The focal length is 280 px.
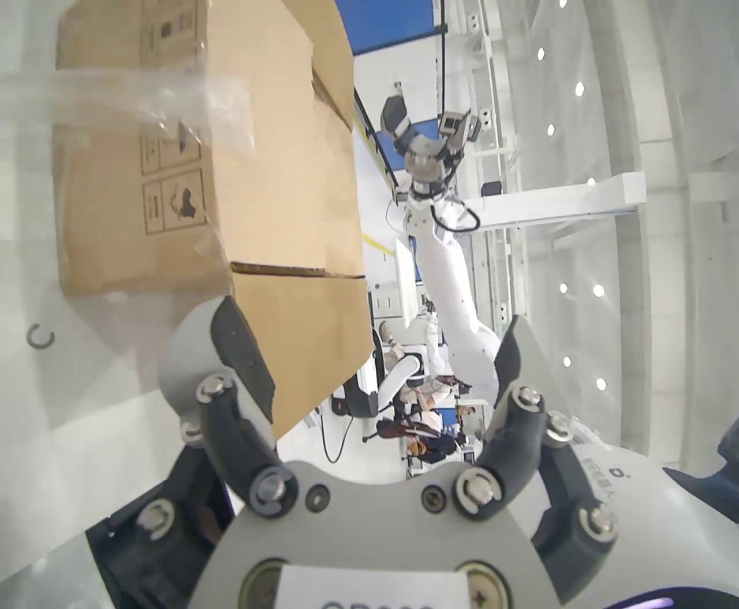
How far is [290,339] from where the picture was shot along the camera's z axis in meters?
0.214

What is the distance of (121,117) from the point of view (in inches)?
6.56

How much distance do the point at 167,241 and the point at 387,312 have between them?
120.34 inches

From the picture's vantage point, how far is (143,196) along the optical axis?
0.167 m

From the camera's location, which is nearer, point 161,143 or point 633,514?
point 161,143

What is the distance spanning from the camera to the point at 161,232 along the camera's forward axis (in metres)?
0.166

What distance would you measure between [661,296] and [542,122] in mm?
4344

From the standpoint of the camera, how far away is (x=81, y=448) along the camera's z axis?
19.7 centimetres

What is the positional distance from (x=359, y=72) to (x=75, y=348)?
363.6 cm

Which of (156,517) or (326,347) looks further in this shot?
(326,347)

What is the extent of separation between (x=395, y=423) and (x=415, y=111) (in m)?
3.799

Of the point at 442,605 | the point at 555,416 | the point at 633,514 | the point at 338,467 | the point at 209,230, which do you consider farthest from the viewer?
the point at 338,467

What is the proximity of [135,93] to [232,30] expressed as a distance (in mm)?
75

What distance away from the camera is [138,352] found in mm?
247

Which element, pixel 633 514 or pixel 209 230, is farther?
pixel 633 514

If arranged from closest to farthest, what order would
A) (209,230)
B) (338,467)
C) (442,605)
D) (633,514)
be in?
(442,605), (209,230), (633,514), (338,467)

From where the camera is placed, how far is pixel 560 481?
70 mm

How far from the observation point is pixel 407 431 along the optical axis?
2.752 m

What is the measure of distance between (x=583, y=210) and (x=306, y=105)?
664.0cm

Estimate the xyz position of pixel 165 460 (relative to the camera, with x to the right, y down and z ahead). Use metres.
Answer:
(-0.212, 0.156, 0.262)

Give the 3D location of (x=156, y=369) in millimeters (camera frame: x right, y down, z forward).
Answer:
(-217, 64, 262)

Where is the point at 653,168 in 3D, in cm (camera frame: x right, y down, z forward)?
(491.7, -244.0, 449.8)

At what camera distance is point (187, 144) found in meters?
0.157
